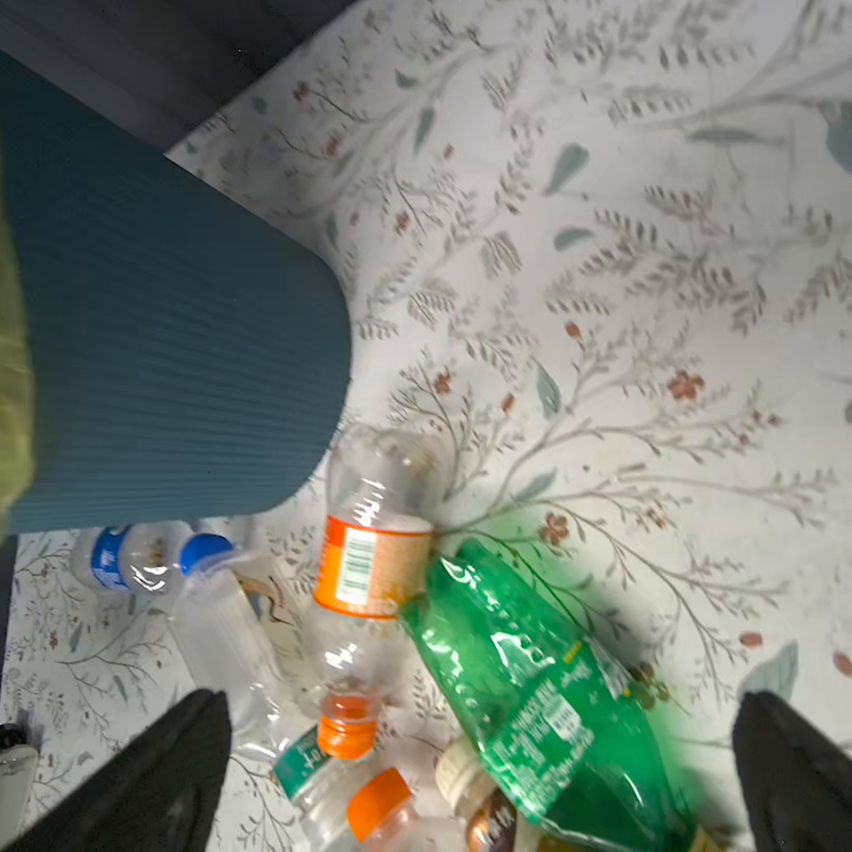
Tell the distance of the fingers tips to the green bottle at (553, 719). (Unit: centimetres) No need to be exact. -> About 14 centimetres.
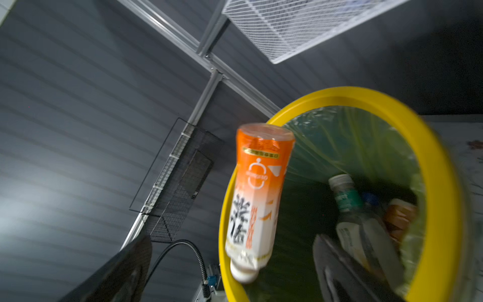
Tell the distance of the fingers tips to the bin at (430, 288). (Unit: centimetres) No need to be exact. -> About 11 centimetres.
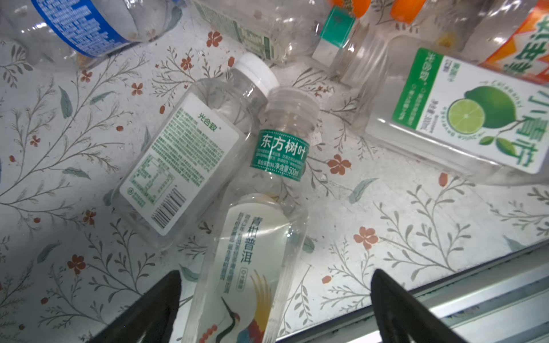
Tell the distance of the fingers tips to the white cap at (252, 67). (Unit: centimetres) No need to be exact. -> About 14 centimetres.
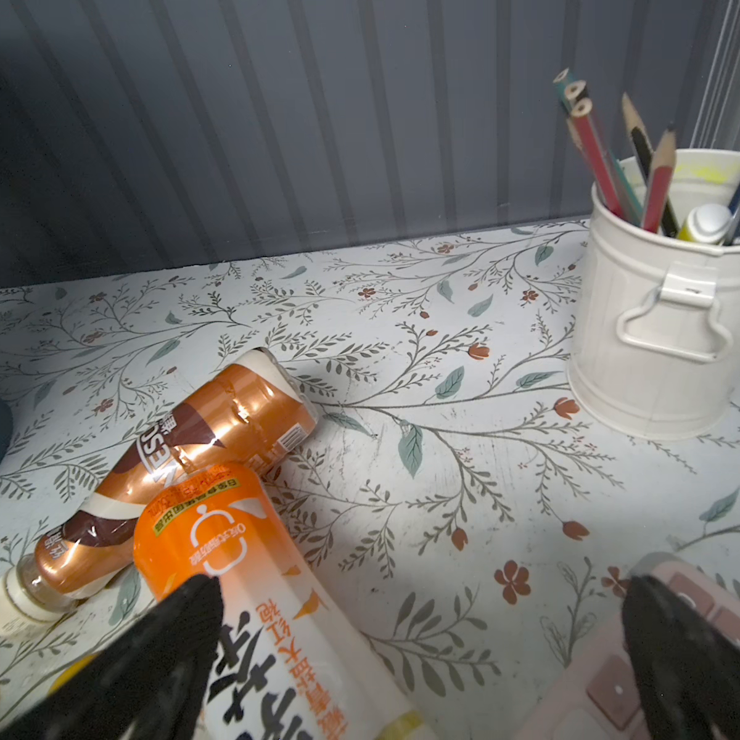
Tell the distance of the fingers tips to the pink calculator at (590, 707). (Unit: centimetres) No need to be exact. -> About 10 centimetres.
